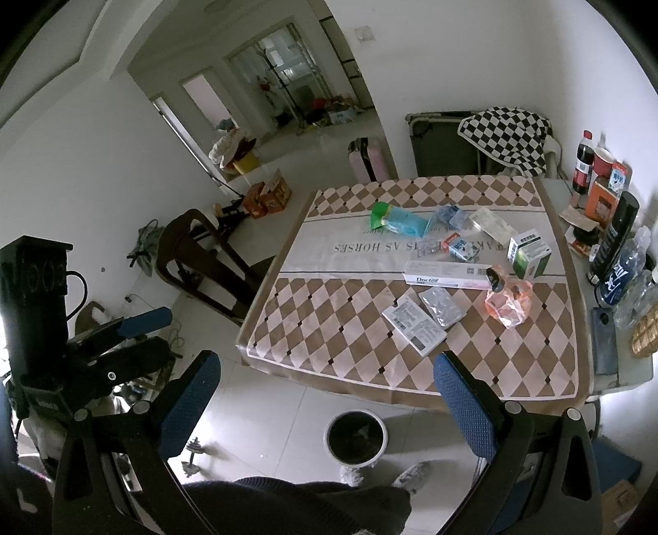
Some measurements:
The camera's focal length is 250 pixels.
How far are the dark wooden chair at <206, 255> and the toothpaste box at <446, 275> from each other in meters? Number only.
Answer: 1.15
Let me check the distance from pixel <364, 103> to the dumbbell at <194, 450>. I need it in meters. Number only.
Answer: 4.68
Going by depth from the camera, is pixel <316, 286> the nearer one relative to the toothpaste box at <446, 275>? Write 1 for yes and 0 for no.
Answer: 0
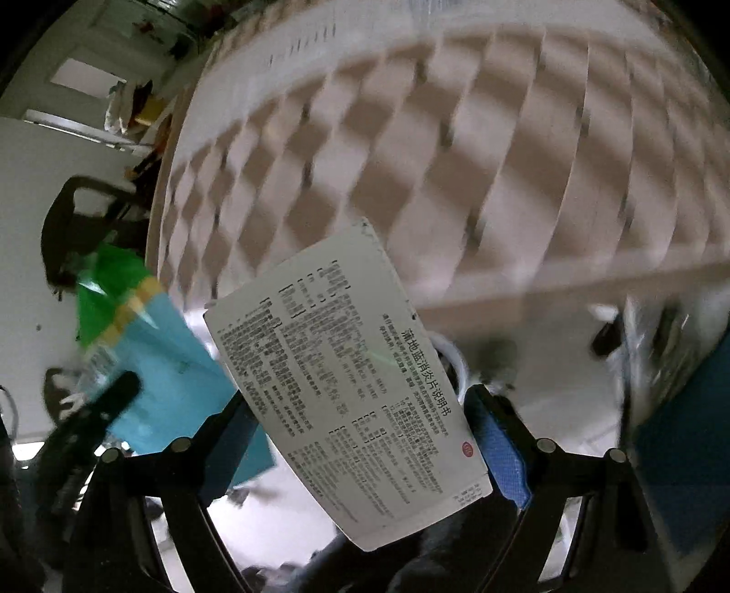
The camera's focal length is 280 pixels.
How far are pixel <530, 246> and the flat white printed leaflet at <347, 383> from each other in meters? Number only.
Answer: 0.14
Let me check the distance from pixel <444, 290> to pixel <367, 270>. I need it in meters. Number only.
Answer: 0.10
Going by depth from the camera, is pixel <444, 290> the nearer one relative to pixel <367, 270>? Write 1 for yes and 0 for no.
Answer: 0
